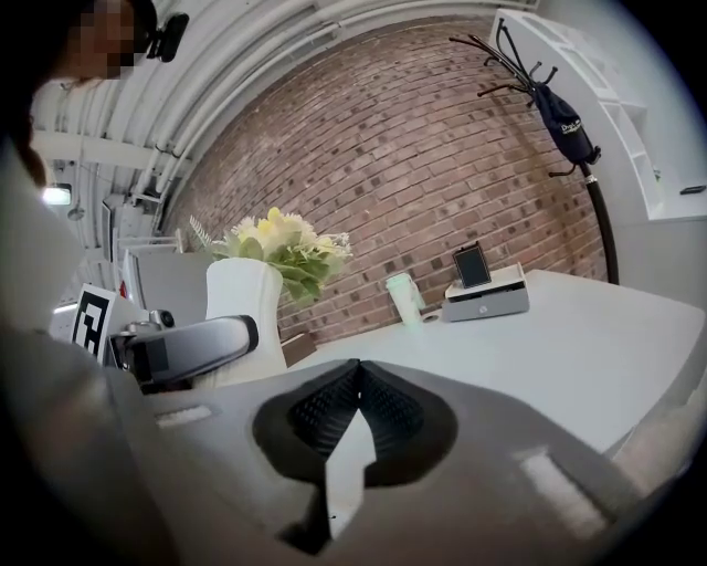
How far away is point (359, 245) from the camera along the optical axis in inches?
27.95

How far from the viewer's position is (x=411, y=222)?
2.088 feet

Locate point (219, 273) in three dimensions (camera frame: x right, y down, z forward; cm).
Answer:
(-11.5, -0.5, 11.8)

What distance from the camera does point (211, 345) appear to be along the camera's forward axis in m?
0.072

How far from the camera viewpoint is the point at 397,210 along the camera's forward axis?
64.5 centimetres

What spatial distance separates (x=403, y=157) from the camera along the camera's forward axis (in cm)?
60.0

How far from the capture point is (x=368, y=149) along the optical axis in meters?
0.635

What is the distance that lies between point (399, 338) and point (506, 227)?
2.038 ft

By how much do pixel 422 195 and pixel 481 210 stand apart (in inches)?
9.73

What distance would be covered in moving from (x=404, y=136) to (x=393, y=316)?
799mm

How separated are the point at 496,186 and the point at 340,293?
825mm

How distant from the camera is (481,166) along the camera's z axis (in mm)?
514

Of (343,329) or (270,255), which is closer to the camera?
(270,255)

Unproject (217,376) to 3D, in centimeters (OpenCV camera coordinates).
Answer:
(-8.5, 6.0, 7.7)

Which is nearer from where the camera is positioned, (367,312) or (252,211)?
(367,312)

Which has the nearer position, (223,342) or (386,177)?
(223,342)

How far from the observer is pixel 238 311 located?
0.357ft

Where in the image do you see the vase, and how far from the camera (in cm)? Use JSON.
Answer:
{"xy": [244, 304], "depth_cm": 11.4}
